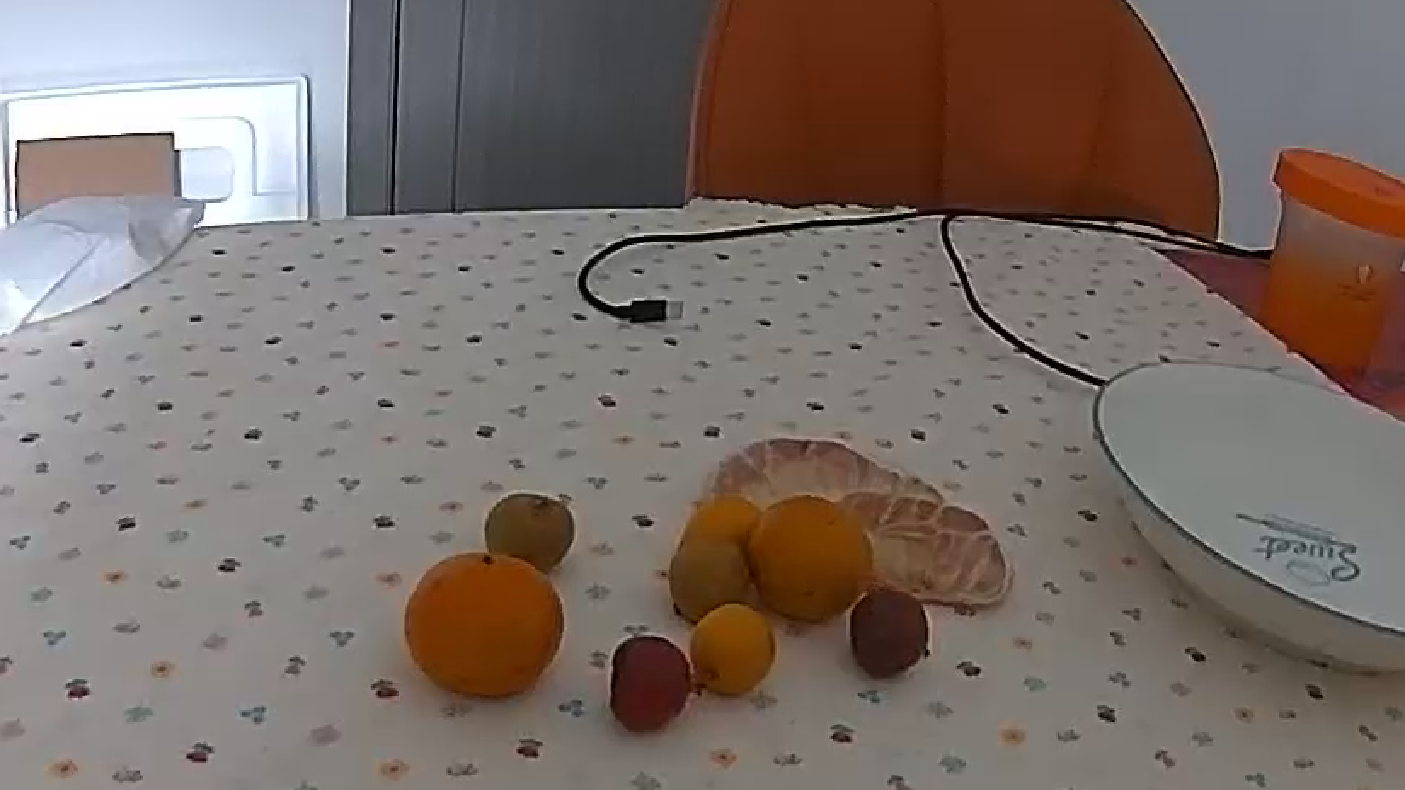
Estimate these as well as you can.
Once the image is turned upside down by a half-turn rotation, is the orange-lidded cup on the right or left of the small orange fruit located at <479, 618>? left
If this photo were rotated a quarter turn clockwise, which part would the orange-lidded cup end up in, top or bottom? bottom
If someone looks at a mirrored copy of this photo, which side, right or left, should they search for the white plate located at <1330, 526>? left
